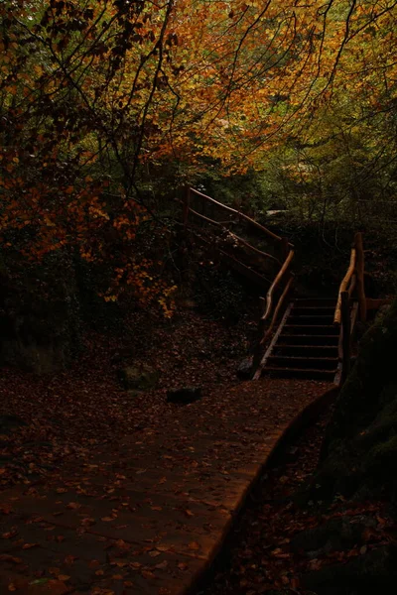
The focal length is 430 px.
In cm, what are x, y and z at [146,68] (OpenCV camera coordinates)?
(-114, -499, 945)

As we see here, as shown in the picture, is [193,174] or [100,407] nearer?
[100,407]

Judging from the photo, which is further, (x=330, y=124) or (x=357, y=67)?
(x=330, y=124)

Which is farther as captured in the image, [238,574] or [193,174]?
[193,174]

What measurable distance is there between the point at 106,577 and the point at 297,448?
3776 mm

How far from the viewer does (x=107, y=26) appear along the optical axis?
3.04m

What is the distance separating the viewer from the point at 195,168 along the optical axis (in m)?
11.8

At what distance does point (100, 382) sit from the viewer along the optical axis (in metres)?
9.30

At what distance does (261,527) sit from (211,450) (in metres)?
1.20

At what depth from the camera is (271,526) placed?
3.50 m

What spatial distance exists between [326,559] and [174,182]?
10.5m

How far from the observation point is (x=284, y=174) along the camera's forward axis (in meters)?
13.5

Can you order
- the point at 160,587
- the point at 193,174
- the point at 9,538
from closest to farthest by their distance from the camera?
the point at 160,587 < the point at 9,538 < the point at 193,174

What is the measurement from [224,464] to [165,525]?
131 centimetres

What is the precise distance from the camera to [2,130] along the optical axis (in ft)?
12.9

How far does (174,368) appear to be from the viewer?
404 inches

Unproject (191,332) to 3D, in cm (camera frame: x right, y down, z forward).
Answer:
(-20, 93, 1142)

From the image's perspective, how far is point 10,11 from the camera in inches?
145

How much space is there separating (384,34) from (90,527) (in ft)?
26.0

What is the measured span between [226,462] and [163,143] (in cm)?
636

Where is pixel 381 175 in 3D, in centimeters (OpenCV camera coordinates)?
(404, -271, 957)

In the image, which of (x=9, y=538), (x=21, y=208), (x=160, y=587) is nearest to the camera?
(x=160, y=587)

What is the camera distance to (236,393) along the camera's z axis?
7.44 meters
